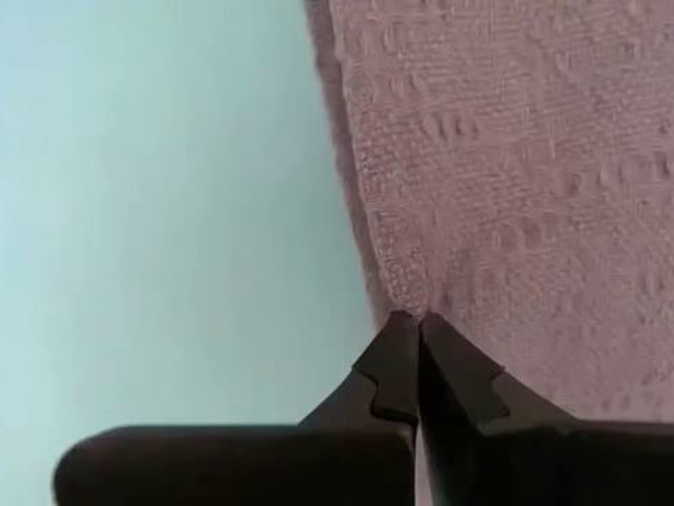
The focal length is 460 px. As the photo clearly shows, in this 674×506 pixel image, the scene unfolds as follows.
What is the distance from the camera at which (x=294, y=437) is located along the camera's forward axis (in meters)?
0.04

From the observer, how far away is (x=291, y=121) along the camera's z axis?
6.57 inches

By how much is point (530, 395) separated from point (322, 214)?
0.380 ft

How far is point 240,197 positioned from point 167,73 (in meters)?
0.05

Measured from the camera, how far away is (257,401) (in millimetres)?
183

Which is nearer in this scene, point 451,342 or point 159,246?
point 451,342

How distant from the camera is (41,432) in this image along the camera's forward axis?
7.92 inches

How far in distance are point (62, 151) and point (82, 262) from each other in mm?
44

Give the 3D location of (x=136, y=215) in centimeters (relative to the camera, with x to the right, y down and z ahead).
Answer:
(-7.8, -1.5, 18.2)

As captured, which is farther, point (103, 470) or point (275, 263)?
point (275, 263)

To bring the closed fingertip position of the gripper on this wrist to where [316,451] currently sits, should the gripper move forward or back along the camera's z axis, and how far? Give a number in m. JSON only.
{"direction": "back", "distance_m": 0.074}

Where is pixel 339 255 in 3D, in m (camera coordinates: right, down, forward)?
(0.001, 0.001, 0.171)

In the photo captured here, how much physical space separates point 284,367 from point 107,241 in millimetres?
86

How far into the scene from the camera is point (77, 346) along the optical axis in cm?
19.4

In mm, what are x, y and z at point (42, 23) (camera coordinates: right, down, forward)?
(-111, -87, 177)

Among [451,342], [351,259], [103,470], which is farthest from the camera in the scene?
[351,259]

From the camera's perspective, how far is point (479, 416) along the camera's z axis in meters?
0.06

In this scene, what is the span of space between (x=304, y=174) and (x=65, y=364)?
12.9 cm

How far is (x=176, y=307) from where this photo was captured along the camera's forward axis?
0.18m

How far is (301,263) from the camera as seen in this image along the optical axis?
17.3cm

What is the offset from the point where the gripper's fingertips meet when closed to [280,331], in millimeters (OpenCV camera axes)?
(-39, 11, 70)

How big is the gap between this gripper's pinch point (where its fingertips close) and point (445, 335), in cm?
2.0

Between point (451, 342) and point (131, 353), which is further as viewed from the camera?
point (131, 353)

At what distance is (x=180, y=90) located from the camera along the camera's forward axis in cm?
17.2

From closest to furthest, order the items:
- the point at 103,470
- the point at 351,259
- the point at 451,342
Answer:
the point at 103,470, the point at 451,342, the point at 351,259

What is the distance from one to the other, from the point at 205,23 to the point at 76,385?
15.5 centimetres

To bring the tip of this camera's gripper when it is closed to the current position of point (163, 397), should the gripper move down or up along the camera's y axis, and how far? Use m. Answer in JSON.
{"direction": "down", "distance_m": 0.040}
